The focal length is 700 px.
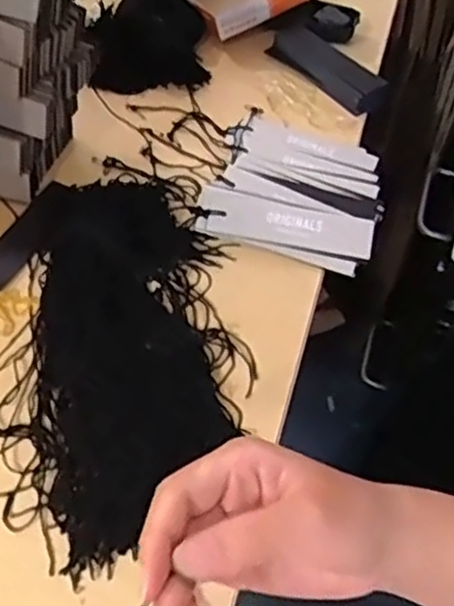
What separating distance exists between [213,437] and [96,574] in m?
0.097

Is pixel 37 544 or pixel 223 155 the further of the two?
pixel 223 155

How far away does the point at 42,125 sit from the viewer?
492 millimetres

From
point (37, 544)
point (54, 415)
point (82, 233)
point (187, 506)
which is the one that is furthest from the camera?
point (82, 233)

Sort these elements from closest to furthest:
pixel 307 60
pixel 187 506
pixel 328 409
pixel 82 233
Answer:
pixel 187 506
pixel 82 233
pixel 307 60
pixel 328 409

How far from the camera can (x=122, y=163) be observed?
0.580m

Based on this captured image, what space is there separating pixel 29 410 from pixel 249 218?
213 mm

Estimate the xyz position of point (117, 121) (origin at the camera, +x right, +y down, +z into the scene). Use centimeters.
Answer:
(-10.1, -16.7, 62.4)

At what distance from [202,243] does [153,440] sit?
172 mm

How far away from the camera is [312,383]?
4.112ft

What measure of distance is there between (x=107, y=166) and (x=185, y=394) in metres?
0.231

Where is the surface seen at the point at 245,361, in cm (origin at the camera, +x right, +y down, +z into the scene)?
(1.2, 3.8, 47.9)

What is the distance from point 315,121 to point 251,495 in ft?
1.382

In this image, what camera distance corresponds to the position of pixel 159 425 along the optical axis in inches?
16.94

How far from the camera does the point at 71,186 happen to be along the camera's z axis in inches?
22.25

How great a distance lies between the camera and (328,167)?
58.9 cm

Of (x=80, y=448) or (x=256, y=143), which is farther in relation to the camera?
(x=256, y=143)

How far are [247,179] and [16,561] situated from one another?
320 mm

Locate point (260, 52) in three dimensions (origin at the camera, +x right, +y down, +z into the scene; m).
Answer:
(0.035, -0.260, 0.700)

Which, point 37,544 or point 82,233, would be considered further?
point 82,233

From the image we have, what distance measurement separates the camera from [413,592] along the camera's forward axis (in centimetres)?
35.3

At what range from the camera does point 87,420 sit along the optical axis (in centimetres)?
42.8

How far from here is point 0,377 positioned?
0.456 metres
